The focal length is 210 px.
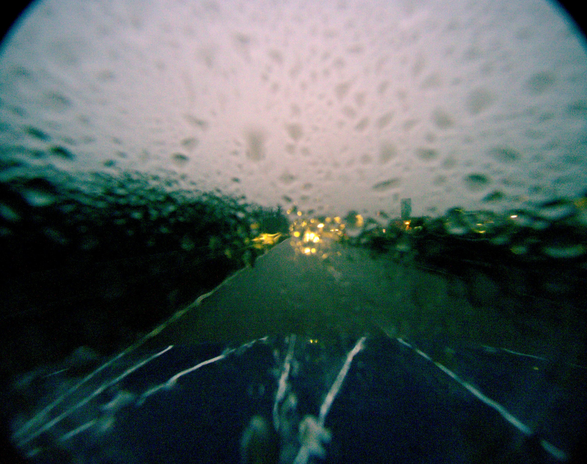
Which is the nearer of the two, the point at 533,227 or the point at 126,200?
the point at 533,227

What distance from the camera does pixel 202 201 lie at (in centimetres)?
5307

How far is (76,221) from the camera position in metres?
36.3

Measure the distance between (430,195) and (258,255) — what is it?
1384 centimetres

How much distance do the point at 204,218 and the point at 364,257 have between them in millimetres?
54194

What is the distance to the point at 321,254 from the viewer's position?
48.4 feet

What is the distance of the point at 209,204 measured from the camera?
194ft

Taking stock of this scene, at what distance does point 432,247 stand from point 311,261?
20.1 ft

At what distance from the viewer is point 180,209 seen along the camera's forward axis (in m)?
50.3

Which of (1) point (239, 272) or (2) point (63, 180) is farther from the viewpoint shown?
(2) point (63, 180)

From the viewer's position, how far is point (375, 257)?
12.2 m

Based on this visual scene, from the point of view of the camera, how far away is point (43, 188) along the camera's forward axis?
51770mm

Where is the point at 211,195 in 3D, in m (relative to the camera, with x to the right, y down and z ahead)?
(-23.55, -10.83, 58.30)

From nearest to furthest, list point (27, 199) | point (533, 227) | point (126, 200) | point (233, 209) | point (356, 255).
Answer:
point (356, 255) → point (533, 227) → point (27, 199) → point (126, 200) → point (233, 209)

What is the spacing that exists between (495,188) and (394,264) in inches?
349

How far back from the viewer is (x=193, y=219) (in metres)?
55.8

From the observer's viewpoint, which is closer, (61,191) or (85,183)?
(61,191)

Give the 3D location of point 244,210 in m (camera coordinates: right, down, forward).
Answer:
(-18.01, -8.50, 74.18)

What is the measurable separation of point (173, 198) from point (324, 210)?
207ft

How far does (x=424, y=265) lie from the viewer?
29.9 ft

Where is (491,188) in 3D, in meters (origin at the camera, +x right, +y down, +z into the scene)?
(2.02, -0.47, 2.12)

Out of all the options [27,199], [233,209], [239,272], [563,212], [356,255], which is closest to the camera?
[239,272]

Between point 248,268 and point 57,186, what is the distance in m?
73.1
